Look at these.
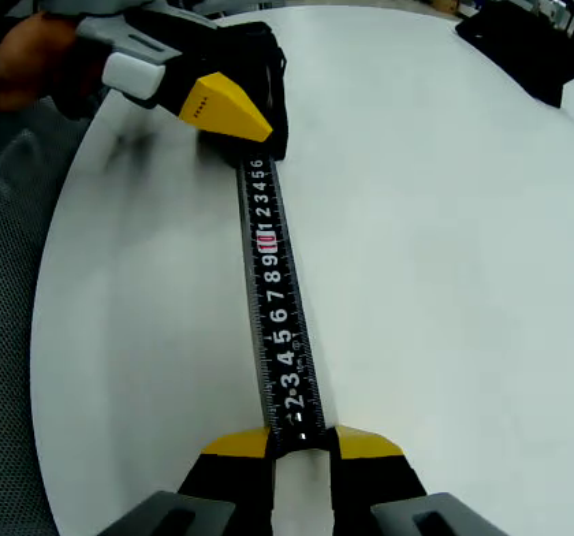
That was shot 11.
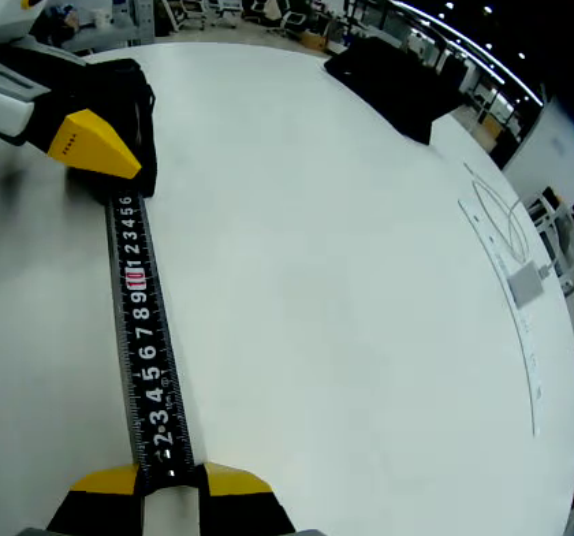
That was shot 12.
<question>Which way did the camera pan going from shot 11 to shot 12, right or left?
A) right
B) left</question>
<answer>A</answer>
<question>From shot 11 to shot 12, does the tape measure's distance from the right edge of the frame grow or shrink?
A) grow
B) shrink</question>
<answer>A</answer>
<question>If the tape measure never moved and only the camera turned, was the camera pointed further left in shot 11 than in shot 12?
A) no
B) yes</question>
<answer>B</answer>
